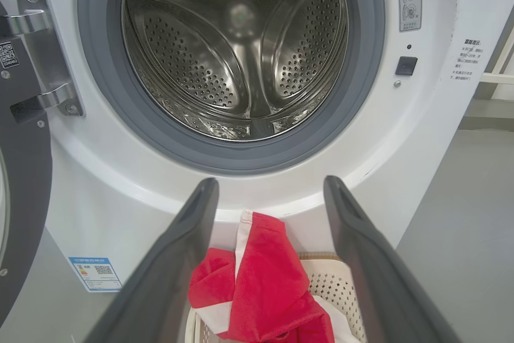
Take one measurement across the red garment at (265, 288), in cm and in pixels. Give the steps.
Actual size ~ 16.6 cm
Edges: (203, 319), (304, 270)
Size in the image = sqrt((304 - 203)**2 + (319 - 270)**2) = 112 px
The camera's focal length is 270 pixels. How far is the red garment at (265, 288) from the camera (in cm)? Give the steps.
Distance from the camera = focal length * actual size / size in the image = 270 * 16.6 / 112 = 40.0 cm
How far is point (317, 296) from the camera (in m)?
0.508
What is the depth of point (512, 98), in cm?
147.1
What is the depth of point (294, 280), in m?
0.418
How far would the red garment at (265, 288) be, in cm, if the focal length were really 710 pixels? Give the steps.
Distance from the camera = focal length * actual size / size in the image = 710 * 16.6 / 112 = 105.2 cm
